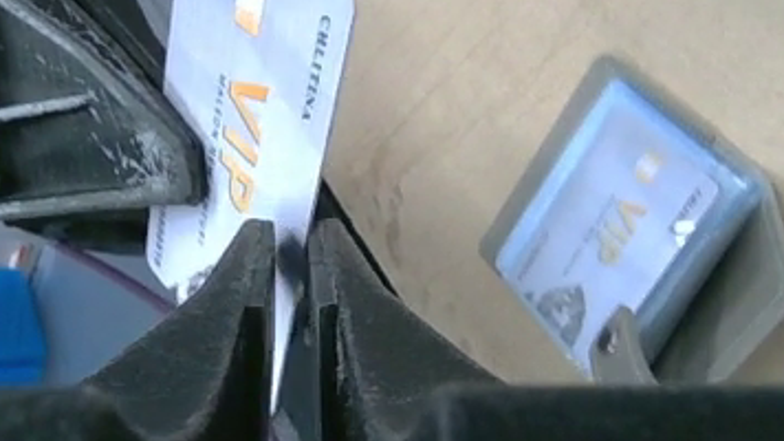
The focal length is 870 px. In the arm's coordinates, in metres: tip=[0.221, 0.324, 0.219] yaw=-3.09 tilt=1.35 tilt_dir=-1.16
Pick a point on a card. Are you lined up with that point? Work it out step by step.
Card: pixel (263, 25)
Spot straight below the gripper: (777, 275)
Error right in the picture ≈ 0.008 m, after correcting for the viewing angle (in raw pixels, the point is left of the landing spot)
Error up in the picture ≈ 0.034 m
Picture right, in the arm's axes = (cos(yaw), sin(yaw)) = (cos(-3.09), sin(-3.09)) = (-0.999, -0.052)
Picture up, in the arm's axes = (-sin(yaw), cos(yaw)) = (0.052, -0.999)
Move = error right · picture right + error up · picture up = 0.008 · (-0.999, -0.052) + 0.034 · (0.052, -0.999) = (-0.006, -0.034) m
Target = tip + move = (0.221, 0.324) + (-0.006, -0.034) = (0.215, 0.290) m
Distance to move = √((-0.006)² + (-0.034)²) = 0.035 m
Lined up (within 0.02 m)? 0.035 ≥ 0.02, so no
